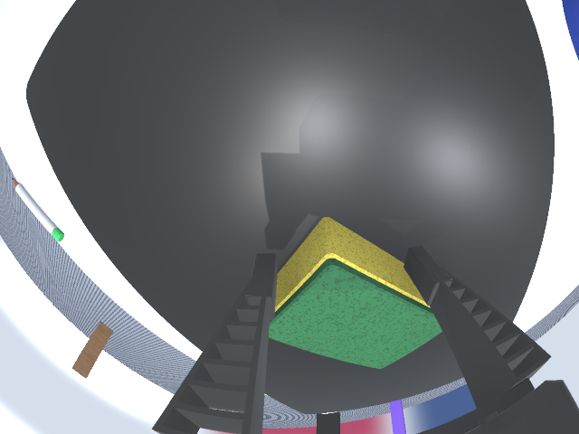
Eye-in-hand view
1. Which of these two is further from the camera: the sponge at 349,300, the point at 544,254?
point at 544,254
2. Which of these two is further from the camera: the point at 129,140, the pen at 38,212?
pen at 38,212
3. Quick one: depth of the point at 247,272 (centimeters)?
14
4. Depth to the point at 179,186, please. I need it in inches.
5
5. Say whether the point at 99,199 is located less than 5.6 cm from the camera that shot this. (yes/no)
No.
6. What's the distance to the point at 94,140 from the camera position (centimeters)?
10
